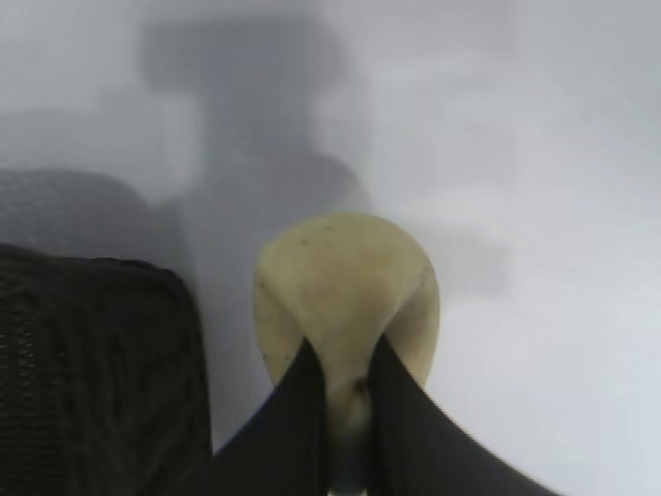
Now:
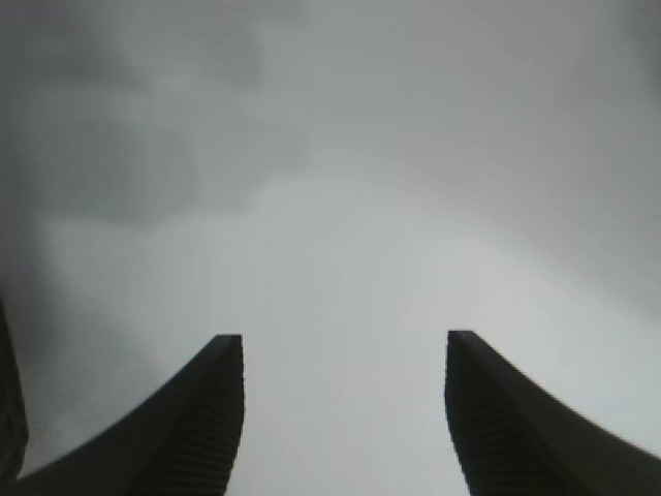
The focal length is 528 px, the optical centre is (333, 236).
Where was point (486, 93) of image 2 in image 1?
out of view
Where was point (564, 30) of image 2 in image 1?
out of view
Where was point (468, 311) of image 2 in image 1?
out of view
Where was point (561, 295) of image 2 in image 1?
out of view
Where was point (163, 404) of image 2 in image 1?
on the gripper
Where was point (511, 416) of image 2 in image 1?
on the gripper
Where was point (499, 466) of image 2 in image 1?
on the gripper
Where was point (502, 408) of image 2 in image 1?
on the gripper
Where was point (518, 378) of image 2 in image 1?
on the gripper
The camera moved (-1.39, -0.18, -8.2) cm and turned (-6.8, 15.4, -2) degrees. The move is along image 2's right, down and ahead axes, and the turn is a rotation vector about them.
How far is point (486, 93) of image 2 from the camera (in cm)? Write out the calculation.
In image 1: out of view, so can't triangulate
Depth ≈ 31.3 cm
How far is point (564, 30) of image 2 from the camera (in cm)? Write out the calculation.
In image 1: out of view, so can't triangulate
Depth ≈ 30.9 cm
